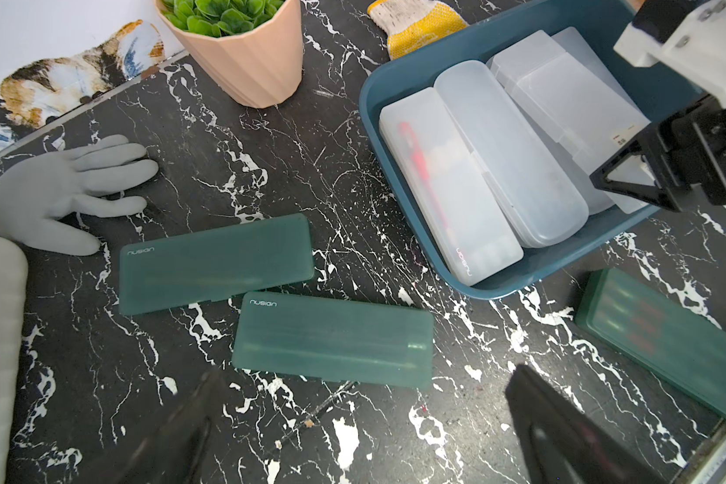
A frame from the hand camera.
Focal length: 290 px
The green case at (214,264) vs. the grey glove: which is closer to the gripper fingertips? green case
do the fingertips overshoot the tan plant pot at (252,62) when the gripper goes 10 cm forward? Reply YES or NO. NO
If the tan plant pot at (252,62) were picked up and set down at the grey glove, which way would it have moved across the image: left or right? left
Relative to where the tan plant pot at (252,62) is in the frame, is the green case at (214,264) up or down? down
